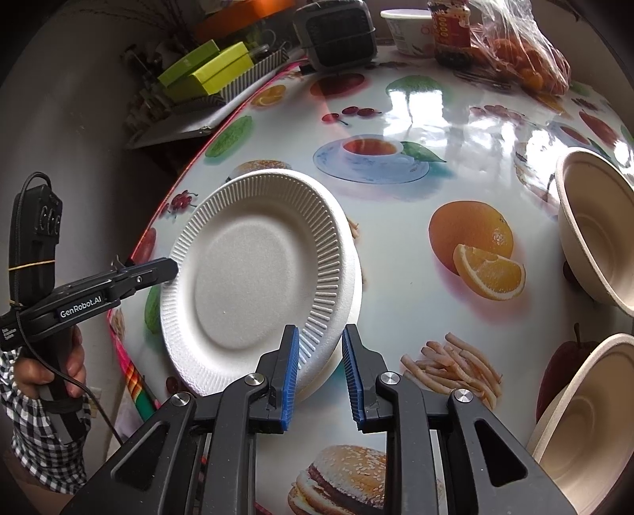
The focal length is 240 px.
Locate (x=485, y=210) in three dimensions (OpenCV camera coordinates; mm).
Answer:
(125, -44, 146)

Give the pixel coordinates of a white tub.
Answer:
[408, 23]

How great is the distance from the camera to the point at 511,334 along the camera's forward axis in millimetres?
111

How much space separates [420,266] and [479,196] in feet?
0.26

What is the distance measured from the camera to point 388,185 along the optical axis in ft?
0.60

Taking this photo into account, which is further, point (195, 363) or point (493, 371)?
point (195, 363)

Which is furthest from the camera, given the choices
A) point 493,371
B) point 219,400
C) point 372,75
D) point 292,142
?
point 372,75

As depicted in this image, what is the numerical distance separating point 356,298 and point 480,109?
262 mm

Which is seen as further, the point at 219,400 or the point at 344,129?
the point at 344,129

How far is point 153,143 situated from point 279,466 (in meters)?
0.83

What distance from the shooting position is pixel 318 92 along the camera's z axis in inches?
11.21

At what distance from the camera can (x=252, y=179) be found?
0.579 ft

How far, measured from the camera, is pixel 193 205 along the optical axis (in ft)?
0.87

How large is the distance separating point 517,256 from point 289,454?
203mm

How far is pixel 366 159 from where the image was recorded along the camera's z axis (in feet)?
0.66

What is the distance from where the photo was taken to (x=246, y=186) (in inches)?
7.11

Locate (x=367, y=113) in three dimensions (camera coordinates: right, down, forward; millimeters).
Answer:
(58, -175, 230)

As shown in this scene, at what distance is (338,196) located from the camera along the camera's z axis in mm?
193
